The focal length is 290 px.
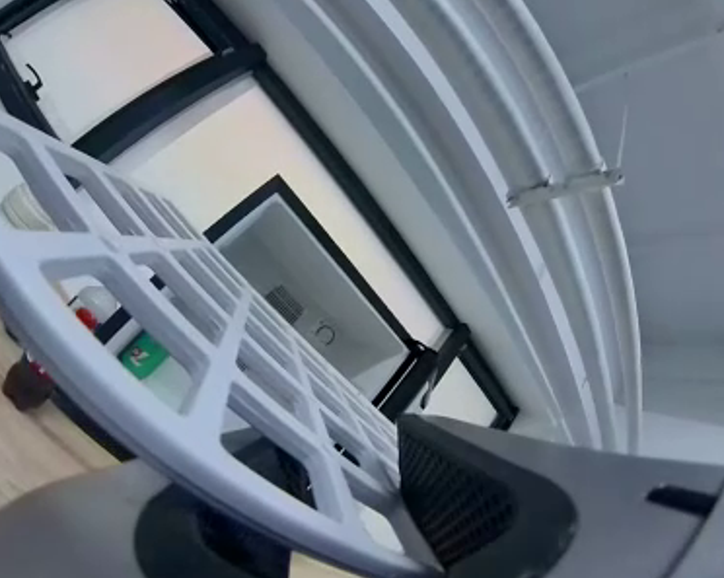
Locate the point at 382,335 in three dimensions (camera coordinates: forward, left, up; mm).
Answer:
(554, -39, -89)

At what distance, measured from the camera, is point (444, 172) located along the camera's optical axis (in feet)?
3.65

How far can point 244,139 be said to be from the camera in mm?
1015

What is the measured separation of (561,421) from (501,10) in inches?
92.44

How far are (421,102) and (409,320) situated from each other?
3.239 ft

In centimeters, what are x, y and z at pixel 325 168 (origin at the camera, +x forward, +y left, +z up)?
(119.4, 15.3, 52.3)

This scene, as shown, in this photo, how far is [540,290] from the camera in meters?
1.30

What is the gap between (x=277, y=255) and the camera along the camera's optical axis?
1.997 feet

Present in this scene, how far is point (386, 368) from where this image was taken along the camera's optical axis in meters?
0.54

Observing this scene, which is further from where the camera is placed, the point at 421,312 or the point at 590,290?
the point at 421,312

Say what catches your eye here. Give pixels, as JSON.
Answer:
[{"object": "shelf", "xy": [127, 289]}, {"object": "open fridge", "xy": [300, 281]}]

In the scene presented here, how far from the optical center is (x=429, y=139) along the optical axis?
1.06m

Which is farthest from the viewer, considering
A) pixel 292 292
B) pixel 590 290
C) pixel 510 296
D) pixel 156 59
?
pixel 510 296

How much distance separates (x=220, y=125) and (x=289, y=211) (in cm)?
86.7

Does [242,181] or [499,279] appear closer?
[242,181]

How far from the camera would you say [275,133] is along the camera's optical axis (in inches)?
42.27

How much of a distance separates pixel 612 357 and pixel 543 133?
126.1cm

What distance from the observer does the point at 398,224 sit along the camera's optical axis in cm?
130.0
